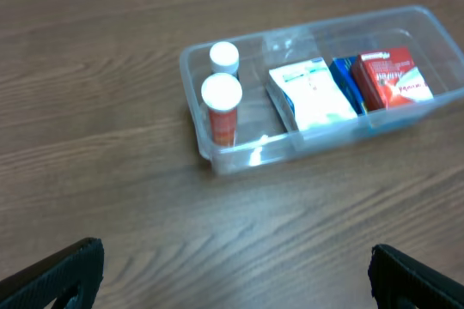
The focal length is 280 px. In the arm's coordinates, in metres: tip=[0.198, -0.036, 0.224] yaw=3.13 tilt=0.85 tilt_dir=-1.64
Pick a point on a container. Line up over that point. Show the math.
Container: at (338, 38)
Going straight down, the gripper lands at: (221, 265)
Offset right in the picture ≈ 0.141 m
Offset up in the picture ≈ 0.269 m
Picture right, in the arm's axes = (cos(yaw), sin(yaw)) = (cos(3.13), sin(3.13)) = (-1.000, 0.012)
Picture up, in the arm's axes = (-sin(yaw), cos(yaw)) = (-0.012, -1.000)
Move = offset right · picture right + offset up · picture up = 0.141 · (-1.000, 0.012) + 0.269 · (-0.012, -1.000) = (-0.144, -0.267) m
Goal = tip + move = (0.198, -0.036) + (-0.144, -0.267) = (0.054, -0.303) m
Distance to move = √((-0.144)² + (-0.267)²) = 0.303 m
Lined up before moving (within 0.02 m)? 0.303 ≥ 0.02, so no
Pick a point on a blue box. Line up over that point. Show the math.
Blue box: at (340, 67)
Going straight down, the gripper lands at: (221, 265)
Offset right in the picture ≈ 0.157 m
Offset up in the picture ≈ 0.255 m
Picture right, in the arm's axes = (cos(yaw), sin(yaw)) = (cos(3.13), sin(3.13)) = (-1.000, 0.012)
Picture up, in the arm's axes = (-sin(yaw), cos(yaw)) = (-0.012, -1.000)
Move = offset right · picture right + offset up · picture up = 0.157 · (-1.000, 0.012) + 0.255 · (-0.012, -1.000) = (-0.160, -0.253) m
Goal = tip + move = (0.198, -0.036) + (-0.160, -0.253) = (0.038, -0.289) m
Distance to move = √((-0.160)² + (-0.253)²) = 0.299 m
Lined up before moving (within 0.02 m)? 0.299 ≥ 0.02, so no
